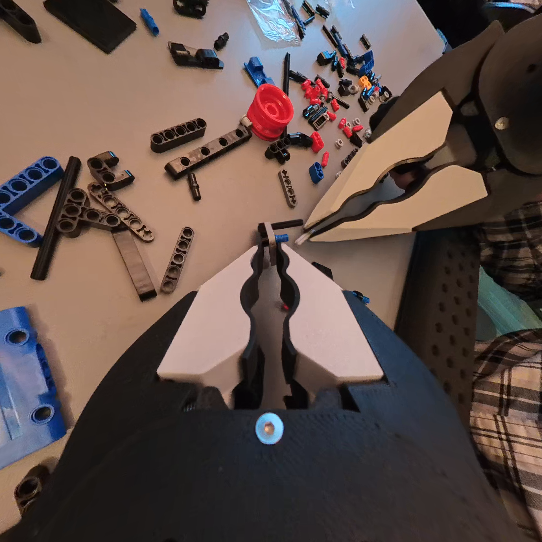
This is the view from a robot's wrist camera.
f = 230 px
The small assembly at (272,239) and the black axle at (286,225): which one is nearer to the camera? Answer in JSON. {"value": "small assembly"}
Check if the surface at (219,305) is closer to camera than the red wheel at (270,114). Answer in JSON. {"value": true}
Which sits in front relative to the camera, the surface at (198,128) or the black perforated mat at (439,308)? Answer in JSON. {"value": "surface at (198,128)"}
